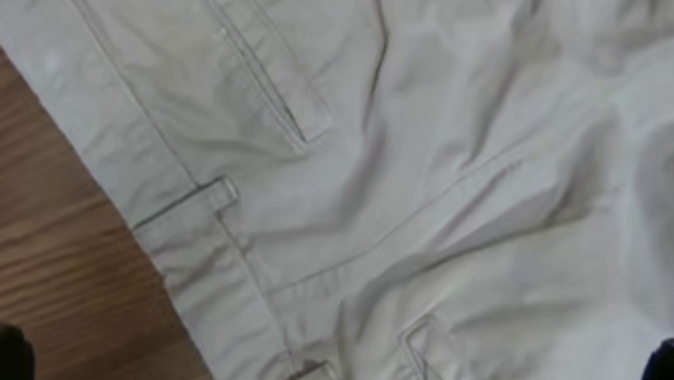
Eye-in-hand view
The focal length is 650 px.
Determine whether the spot at (60, 265) or the spot at (623, 188) is closer to the camera.
the spot at (60, 265)
How distant is the spot at (601, 237) from the spot at (102, 245)?
around 26.4 cm
Give an estimate of the distance between the spot at (319, 158) and the spot at (189, 347).
around 11.3 cm
